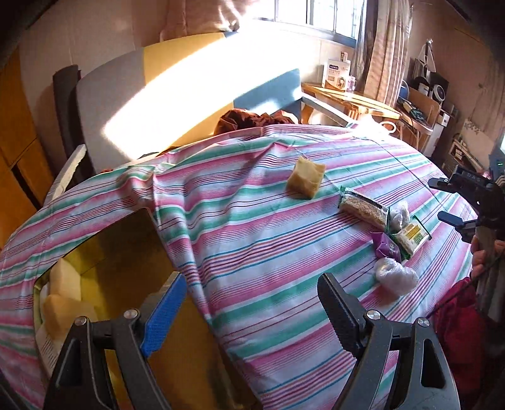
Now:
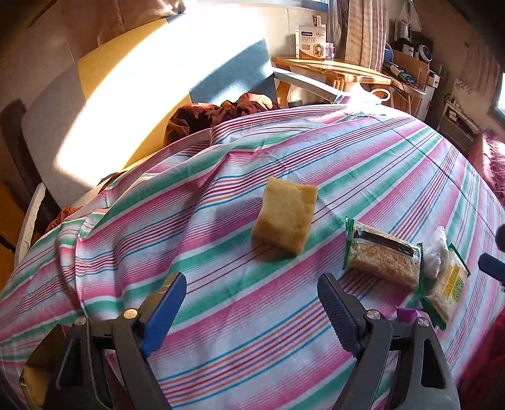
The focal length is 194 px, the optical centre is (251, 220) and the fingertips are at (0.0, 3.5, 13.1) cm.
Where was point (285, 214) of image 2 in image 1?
[307, 173]
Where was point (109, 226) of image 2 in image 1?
[183, 169]
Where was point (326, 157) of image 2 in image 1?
[333, 158]
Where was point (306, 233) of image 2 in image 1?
[317, 188]
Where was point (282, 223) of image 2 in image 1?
[305, 177]
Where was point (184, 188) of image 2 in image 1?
[244, 156]
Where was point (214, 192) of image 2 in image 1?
[265, 160]
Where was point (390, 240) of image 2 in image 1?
[366, 198]
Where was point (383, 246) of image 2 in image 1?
[362, 200]
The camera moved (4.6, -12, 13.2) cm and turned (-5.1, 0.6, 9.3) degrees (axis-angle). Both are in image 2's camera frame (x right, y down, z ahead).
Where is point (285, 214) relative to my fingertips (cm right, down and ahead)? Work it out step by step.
Match in image 1: (307, 173)
Lens distortion: too large to triangulate
Depth by eye ≈ 18.8 cm
Right of the camera = (x − centre x) × depth ÷ focal length = (285 − 251) × 18.8 ÷ 194 = 3.3 cm
Down from the camera = (y − centre y) × depth ÷ focal length = (214 − 220) × 18.8 ÷ 194 = -0.6 cm
Offset = (right, down, depth) − fingertips = (3.3, -0.6, 18.8) − (0.0, 3.5, 13.1) = (3.3, -4.1, 5.7) cm
If I closed now, would that point be between the fingertips? no
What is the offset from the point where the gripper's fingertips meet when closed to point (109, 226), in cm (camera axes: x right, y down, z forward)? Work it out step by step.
Match in image 1: (183, 169)
Lens distortion: too large to triangulate
Depth by eye ≈ 22.1 cm
Right of the camera ≈ -20.1 cm
Down from the camera ≈ 0.8 cm
Offset = (right, down, depth) − fingertips = (-20.1, 0.8, 22.1) − (0.0, 3.5, 13.1) = (-20.1, -2.7, 9.0) cm
If I closed now, would that point be between the fingertips? no
